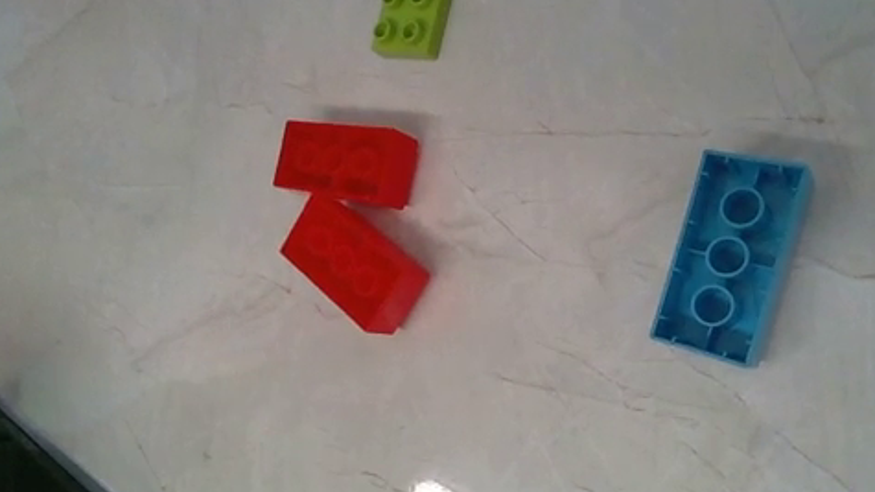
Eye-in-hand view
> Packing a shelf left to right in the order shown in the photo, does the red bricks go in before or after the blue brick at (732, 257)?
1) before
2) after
1)
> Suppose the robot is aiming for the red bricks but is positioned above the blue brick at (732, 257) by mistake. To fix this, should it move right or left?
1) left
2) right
1)
